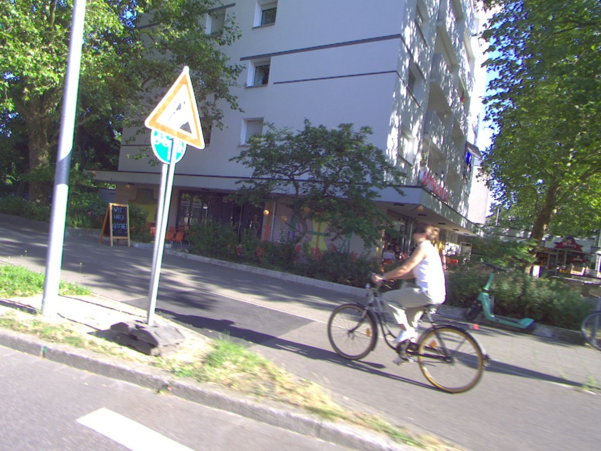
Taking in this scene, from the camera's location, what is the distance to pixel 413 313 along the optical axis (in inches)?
169

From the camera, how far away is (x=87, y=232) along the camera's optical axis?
47.5 feet

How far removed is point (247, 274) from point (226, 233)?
155 centimetres

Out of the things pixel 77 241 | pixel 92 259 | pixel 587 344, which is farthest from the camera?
pixel 77 241

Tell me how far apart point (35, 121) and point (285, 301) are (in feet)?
48.9

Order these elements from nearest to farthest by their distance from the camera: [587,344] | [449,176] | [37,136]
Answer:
[587,344], [37,136], [449,176]

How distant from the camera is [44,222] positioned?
14628 millimetres

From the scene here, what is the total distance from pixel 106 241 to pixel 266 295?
8.83 meters

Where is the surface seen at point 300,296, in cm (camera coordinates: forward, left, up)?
(833, 1, -145)

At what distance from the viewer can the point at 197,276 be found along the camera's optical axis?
919 cm

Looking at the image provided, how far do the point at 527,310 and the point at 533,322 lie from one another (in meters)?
0.46

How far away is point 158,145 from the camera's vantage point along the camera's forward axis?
497 cm

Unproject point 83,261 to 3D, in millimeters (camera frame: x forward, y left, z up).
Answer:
(9213, 5263, -835)

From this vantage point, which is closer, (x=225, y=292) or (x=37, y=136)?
(x=225, y=292)

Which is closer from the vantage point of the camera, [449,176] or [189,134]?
[189,134]

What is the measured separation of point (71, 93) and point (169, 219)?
16941 millimetres

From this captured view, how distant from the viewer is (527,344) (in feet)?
22.1

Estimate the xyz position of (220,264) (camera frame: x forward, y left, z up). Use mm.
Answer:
(11354, 2339, -1112)

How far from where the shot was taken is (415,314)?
171 inches

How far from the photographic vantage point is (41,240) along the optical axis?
1208 cm

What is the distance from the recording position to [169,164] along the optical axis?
17.0 ft

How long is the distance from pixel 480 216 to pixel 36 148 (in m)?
60.8

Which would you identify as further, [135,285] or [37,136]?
[37,136]
